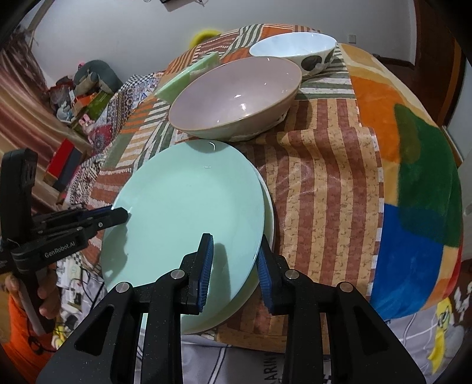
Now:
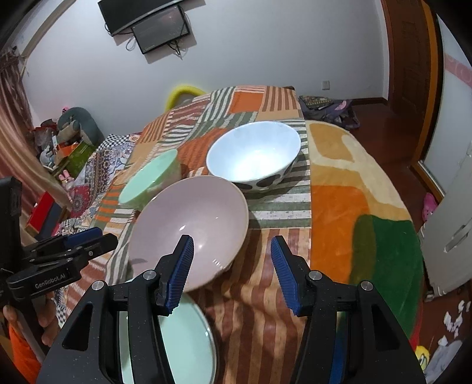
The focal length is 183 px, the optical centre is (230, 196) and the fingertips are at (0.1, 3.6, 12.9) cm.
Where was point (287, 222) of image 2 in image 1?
[333, 95]
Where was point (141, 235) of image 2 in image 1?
[180, 111]
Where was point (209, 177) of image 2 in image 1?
[255, 58]
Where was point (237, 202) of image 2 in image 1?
[286, 68]
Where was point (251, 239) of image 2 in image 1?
[300, 106]
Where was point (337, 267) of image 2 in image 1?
[386, 133]
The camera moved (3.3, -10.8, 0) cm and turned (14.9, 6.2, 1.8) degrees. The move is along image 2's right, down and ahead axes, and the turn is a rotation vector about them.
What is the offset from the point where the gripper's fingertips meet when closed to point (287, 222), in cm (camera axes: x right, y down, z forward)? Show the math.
In image 1: (333, 95)
Lens distortion: too large to triangulate
Estimated depth ≈ 21.0 cm
Right of the camera ≈ 6.7 cm
Down from the camera ≈ 3.1 cm
Offset = (right, down, depth) - fingertips = (6.7, 3.1, 21.0) - (0.1, 3.6, 12.9) = (6.6, -0.5, 8.1) cm
Between the fingers? no
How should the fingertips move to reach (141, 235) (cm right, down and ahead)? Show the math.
In image 1: (180, 111)
Lens distortion: too large to triangulate
Estimated depth ≈ 21.9 cm
Right of the camera ≈ -12.0 cm
Down from the camera ≈ 5.2 cm
Offset = (right, down, depth) - fingertips = (-12.0, 5.2, 21.9) - (0.1, 3.6, 12.9) = (-12.1, 1.6, 9.0) cm
Between the fingers? no
